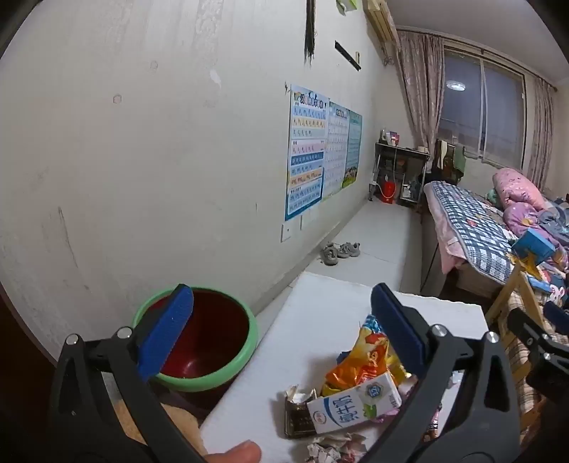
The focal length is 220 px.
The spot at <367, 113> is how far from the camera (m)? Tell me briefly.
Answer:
Close to 1.733 meters.
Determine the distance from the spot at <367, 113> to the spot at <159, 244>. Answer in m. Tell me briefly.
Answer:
Roughly 1.982 meters in a straight line.
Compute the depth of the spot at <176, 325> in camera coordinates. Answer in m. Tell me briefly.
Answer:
Estimated at 0.089 meters.
